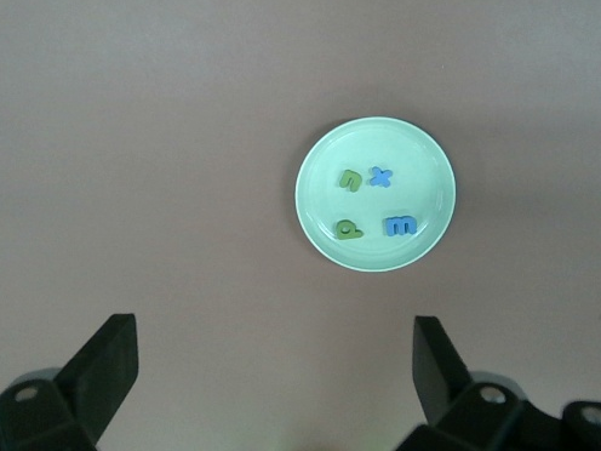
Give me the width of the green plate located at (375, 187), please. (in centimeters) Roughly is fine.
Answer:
My estimate is 20 cm.
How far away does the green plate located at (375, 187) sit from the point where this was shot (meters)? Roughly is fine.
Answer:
Around 0.61 m.
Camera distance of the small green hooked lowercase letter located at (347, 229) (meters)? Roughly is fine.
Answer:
Its depth is about 0.62 m.
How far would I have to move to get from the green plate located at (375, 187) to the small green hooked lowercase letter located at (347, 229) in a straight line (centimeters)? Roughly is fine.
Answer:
About 7 cm.
